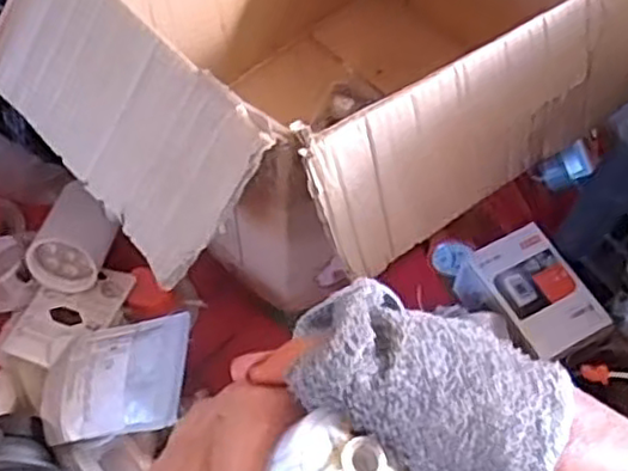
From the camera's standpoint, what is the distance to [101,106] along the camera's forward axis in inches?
25.32

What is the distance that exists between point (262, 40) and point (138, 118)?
0.469 meters

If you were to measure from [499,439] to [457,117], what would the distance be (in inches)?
16.62

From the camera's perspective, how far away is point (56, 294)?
32.41 inches

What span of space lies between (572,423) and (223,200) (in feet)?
1.207

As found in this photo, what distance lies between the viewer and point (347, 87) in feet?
3.357

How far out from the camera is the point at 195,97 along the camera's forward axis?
1.914 feet

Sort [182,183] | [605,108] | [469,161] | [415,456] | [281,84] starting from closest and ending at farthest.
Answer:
[415,456], [182,183], [469,161], [605,108], [281,84]

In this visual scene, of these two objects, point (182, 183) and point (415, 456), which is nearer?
point (415, 456)

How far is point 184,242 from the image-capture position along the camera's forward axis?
59.9cm

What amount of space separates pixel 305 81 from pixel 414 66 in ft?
0.527

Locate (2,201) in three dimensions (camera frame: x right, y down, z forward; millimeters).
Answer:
(-362, -40, 920)

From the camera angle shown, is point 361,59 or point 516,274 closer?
point 516,274

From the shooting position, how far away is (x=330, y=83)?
1.029 m

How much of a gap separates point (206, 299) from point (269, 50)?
0.366 meters

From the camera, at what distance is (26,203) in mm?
929

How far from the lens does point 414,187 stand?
642 mm

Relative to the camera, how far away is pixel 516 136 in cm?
68.6

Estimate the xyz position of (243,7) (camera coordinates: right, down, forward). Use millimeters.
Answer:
(-90, -291, 1006)

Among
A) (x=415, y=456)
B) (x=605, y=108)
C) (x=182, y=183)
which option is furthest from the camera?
(x=605, y=108)

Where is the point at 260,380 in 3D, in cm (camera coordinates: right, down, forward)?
(-1.8, 4.9, 26.6)

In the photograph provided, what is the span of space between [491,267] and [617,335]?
148 millimetres
